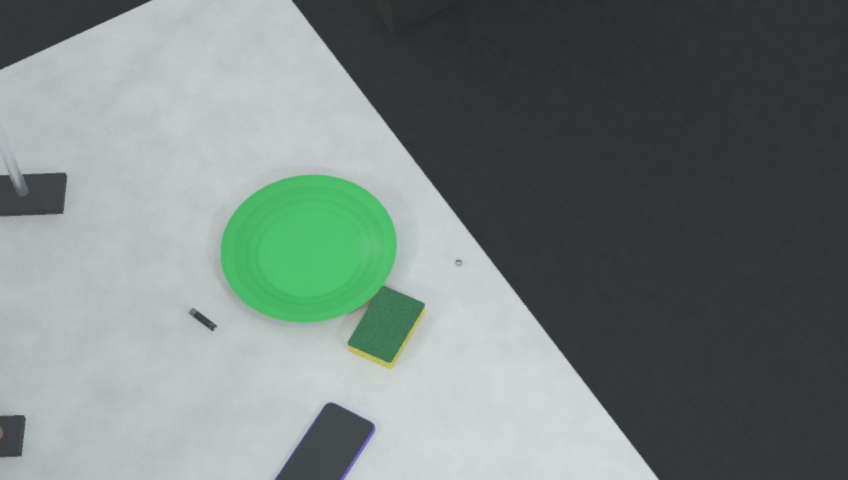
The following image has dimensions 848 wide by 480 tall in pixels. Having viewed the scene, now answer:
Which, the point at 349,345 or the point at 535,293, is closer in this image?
the point at 349,345

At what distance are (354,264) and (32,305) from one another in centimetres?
45.0

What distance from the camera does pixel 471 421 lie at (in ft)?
7.11

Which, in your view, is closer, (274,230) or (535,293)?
(274,230)

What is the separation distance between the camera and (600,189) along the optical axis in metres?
3.29

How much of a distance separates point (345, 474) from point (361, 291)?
0.894ft

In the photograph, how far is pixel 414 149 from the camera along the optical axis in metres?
3.35

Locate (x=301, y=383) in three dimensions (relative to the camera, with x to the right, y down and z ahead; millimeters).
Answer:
(-164, 192, 2204)

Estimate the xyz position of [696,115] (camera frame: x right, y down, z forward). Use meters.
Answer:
(0.561, -0.256, 3.382)

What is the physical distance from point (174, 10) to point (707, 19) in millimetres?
1382

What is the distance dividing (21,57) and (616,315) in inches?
54.87

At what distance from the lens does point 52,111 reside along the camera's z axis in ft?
8.11

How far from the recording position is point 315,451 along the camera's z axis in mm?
2139

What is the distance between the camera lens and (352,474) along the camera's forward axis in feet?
6.98

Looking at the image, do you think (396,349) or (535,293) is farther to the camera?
(535,293)

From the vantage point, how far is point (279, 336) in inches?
88.39

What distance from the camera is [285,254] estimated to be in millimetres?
2313

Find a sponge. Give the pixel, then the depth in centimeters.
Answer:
(386,327), 222.0 centimeters
